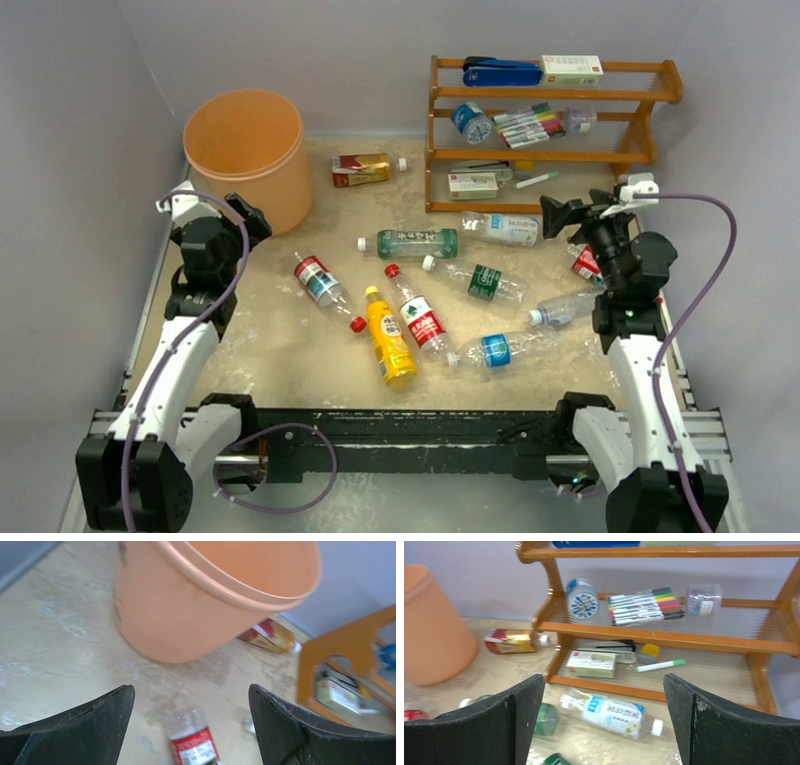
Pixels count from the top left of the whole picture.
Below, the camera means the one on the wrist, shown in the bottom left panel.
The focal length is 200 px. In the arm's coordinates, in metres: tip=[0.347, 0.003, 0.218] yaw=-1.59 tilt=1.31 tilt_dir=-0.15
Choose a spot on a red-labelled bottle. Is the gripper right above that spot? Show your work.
Red-labelled bottle: at (194, 748)
Going straight down, the gripper lands at: (134, 719)
Offset right in the image ≈ 0.077 m
Offset up in the image ≈ -0.041 m
Image right, in the arm's axes = (cos(yaw), sin(yaw)) = (cos(-1.59), sin(-1.59)) = (-0.019, -1.000)
Image up, in the arm's axes = (-sin(yaw), cos(yaw)) = (1.000, -0.019)
Move = offset right · image right + offset up · image up = 0.077 · (-0.019, -1.000) + (-0.041) · (1.000, -0.019) = (-0.042, -0.076) m
Target = tip + move = (0.347, 0.003) + (-0.042, -0.076) = (0.305, -0.073) m
Distance to move = √((-0.042)² + (-0.076)²) = 0.087 m
Lined up (within 0.02 m)? 0.087 ≥ 0.02, so no
